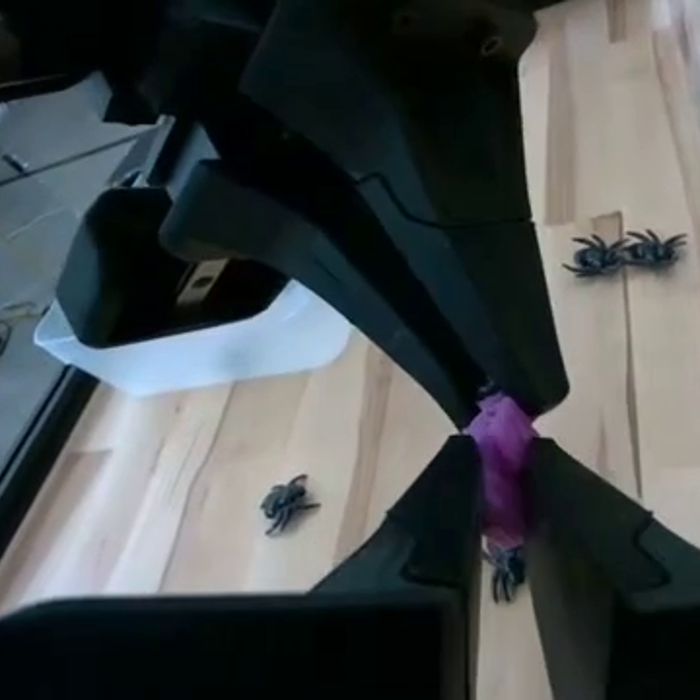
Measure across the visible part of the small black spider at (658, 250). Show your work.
Physical size ≈ 2.5 cm
Opposite edges: (627, 247), (679, 253)
Size in pixels = √((679 - 627)² + (253 - 247)²) = 52 px
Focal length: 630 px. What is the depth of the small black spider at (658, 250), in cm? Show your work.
Depth = focal length × physical size / size in pixels = 630 × 2.5 / 52 = 30.3 cm
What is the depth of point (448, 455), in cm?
9.6
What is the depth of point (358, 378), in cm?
33.5
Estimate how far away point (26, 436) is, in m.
0.395
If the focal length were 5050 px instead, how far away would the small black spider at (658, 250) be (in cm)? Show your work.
Depth = focal length × physical size / size in pixels = 5050 × 2.5 / 52 = 242.8 cm
